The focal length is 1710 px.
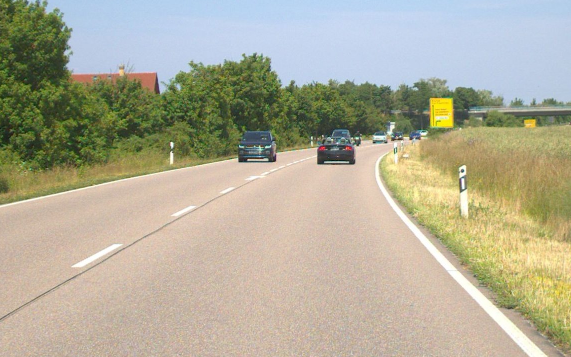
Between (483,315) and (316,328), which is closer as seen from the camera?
(316,328)

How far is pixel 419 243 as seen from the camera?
24.1 m

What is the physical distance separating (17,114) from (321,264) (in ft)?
132

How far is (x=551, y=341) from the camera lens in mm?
12717

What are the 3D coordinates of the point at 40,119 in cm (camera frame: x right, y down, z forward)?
(-847, -202, 5941)

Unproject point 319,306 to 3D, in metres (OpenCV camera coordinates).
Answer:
(0.30, 1.12, 15.20)

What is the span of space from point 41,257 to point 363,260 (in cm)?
397

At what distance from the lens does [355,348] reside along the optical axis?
1232cm

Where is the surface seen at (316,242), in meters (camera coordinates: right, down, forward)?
(0.43, 0.89, 24.17)

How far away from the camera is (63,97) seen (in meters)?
60.0

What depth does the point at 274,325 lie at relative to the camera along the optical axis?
13738 millimetres

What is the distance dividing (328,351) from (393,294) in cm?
449

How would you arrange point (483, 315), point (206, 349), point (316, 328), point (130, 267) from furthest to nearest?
point (130, 267) > point (483, 315) > point (316, 328) > point (206, 349)

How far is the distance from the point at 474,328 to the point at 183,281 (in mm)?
4925

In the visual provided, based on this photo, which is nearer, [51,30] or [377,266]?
[377,266]

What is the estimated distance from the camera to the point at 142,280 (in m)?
17.9

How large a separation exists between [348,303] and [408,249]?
7.03 meters

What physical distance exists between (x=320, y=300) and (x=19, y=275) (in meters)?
4.08

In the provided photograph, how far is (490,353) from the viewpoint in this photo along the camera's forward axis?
12047 millimetres

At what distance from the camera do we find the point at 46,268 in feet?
62.9

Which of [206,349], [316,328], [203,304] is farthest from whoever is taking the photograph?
[203,304]

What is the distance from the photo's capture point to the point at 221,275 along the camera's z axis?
60.7 ft

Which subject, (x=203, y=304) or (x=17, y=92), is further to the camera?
(x=17, y=92)
